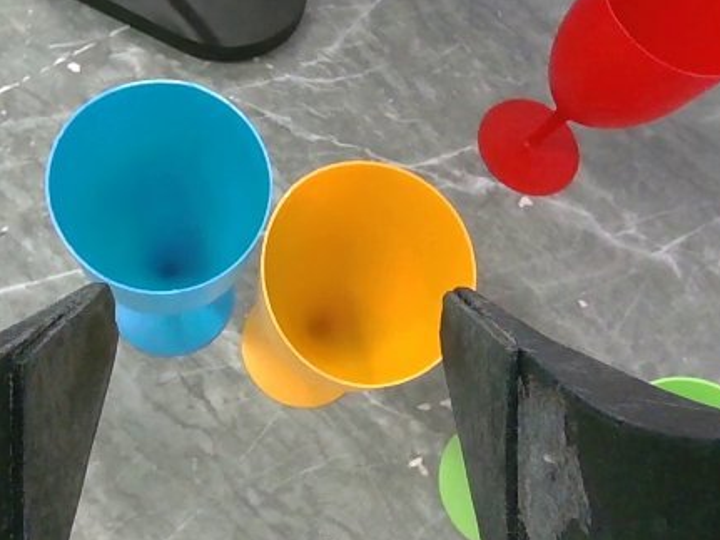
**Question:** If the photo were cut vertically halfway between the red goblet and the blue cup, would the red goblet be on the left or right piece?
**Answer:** right

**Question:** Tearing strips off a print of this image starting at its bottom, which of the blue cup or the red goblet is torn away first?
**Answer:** the blue cup

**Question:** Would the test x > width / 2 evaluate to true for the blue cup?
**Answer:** no

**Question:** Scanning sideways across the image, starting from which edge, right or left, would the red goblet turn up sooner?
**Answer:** right

